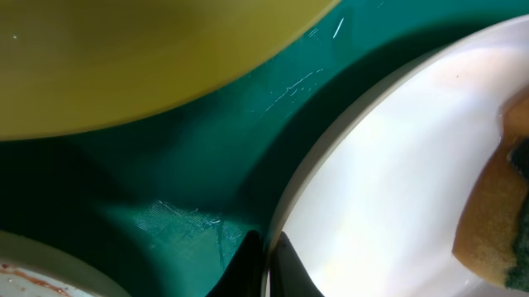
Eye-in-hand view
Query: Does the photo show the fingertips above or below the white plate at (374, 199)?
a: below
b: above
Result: a
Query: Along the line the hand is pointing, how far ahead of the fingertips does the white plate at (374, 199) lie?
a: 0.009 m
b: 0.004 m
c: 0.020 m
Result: c
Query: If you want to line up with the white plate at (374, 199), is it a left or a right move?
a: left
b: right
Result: b
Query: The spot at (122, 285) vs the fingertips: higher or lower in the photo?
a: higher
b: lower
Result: b
